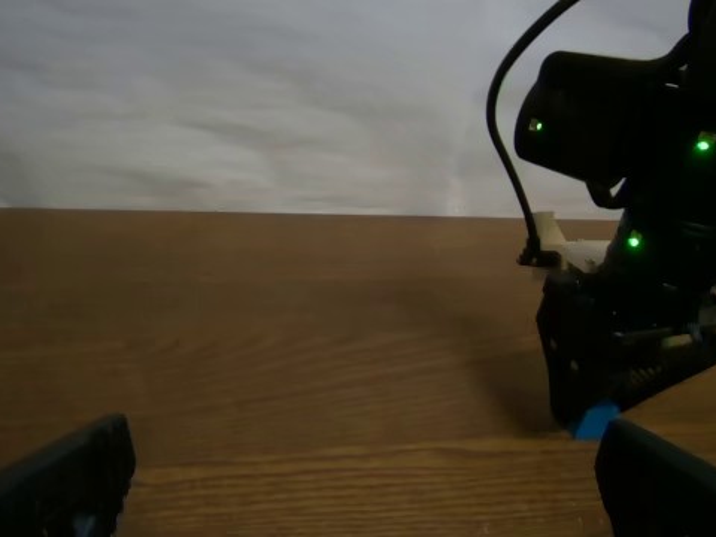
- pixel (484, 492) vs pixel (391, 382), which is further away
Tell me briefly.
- I'd go with pixel (391, 382).
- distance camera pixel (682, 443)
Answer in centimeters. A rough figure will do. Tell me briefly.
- Roughly 34 centimetres.
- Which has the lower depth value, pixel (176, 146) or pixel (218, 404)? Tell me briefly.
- Pixel (218, 404) is the nearer one.
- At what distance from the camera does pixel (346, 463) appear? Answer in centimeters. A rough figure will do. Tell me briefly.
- 30 centimetres.
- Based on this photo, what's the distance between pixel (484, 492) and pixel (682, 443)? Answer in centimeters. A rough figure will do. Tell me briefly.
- approx 16 centimetres
